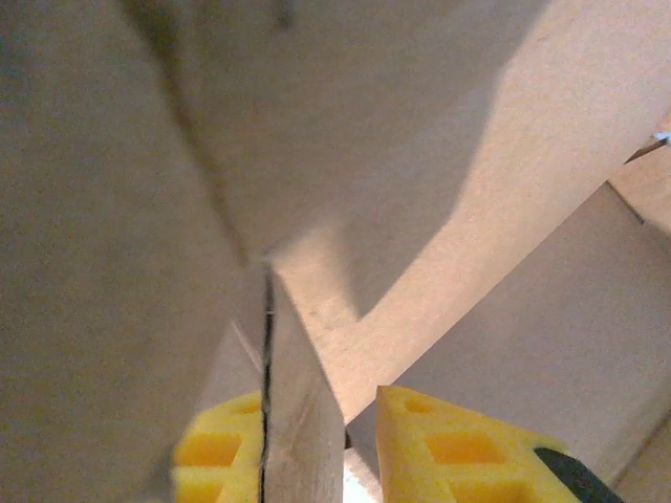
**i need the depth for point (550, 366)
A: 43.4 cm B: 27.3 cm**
B

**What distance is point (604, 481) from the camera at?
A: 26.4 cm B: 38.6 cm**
A

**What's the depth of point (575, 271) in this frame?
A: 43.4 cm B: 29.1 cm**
B

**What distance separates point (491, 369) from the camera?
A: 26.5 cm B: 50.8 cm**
A

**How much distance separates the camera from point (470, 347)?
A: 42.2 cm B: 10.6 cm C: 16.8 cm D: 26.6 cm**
D

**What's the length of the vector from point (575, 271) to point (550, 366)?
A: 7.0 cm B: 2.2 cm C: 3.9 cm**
A

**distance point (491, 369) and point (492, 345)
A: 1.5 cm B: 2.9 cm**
A

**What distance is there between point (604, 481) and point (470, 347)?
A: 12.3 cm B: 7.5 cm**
A

